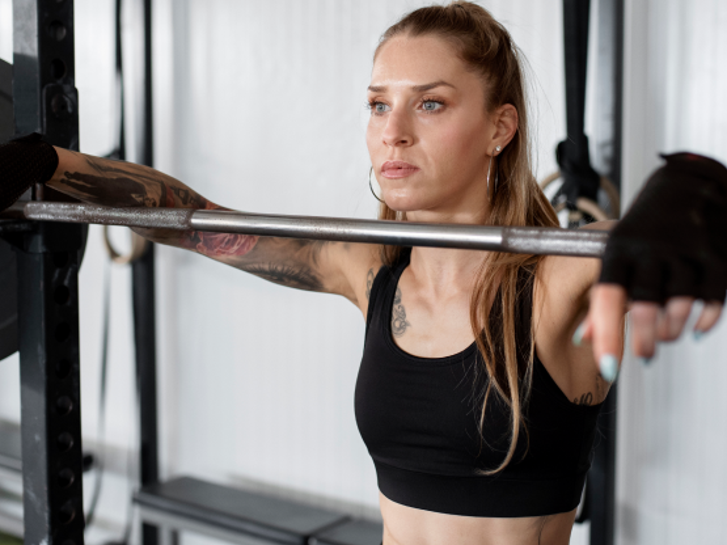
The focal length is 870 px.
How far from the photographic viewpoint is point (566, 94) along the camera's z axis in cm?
208

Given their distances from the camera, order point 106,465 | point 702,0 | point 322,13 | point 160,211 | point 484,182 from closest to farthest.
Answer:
point 160,211, point 484,182, point 702,0, point 322,13, point 106,465

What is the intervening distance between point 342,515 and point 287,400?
459 mm

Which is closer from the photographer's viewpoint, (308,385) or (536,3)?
(536,3)

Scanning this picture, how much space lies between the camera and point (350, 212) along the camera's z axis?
2.80m

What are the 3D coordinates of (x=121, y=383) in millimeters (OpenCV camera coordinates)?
(-962, 439, 3513)

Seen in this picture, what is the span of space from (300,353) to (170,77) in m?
1.13

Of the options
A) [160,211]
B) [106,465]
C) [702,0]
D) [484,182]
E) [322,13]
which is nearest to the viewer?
[160,211]

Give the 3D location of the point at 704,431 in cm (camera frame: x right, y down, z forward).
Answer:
(91, 42, 230)

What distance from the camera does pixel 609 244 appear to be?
0.69m

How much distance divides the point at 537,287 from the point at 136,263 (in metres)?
2.25

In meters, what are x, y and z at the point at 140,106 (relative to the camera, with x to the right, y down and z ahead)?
(-0.81, -0.60, 3.17)

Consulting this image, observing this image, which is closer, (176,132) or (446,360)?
(446,360)

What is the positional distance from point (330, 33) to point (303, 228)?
1951 millimetres

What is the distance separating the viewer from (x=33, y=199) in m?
1.37

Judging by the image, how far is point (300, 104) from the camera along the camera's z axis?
9.54 feet

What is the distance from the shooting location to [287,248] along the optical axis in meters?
1.58

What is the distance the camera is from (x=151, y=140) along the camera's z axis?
3.20 m

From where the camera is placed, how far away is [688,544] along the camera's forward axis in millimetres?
2361

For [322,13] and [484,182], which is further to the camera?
[322,13]

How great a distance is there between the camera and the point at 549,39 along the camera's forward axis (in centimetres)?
241

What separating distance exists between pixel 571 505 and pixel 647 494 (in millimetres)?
1232

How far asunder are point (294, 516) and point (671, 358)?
1.28 m
